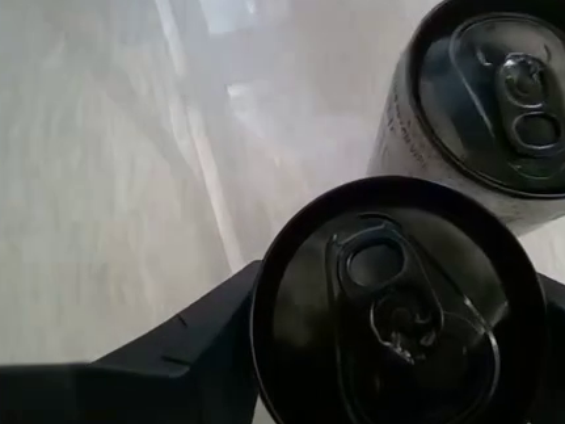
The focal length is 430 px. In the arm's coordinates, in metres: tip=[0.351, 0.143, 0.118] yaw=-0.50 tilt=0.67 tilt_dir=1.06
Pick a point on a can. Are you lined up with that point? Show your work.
Can: at (396, 309)
Going straight down, the gripper lands at: (385, 279)
Gap right in the image ≈ -0.001 m
Gap up in the image ≈ -0.009 m
Image right, in the arm's axes = (cos(yaw), sin(yaw)) = (cos(-0.50), sin(-0.50)) = (0.878, -0.479)
Image up, in the arm's axes = (-sin(yaw), cos(yaw)) = (0.479, 0.878)
Move = gap right * image right + gap up * image up = -0.001 * (0.878, -0.479) + (-0.009) * (0.479, 0.878) = (-0.005, -0.007) m
Goal = tip + move = (0.351, 0.143) + (-0.005, -0.007) = (0.346, 0.136) m
Distance to move = sqrt((-0.005)^2 + (-0.007)^2) = 0.009 m
Lined up (within 0.02 m)? 0.009 < 0.02, so yes
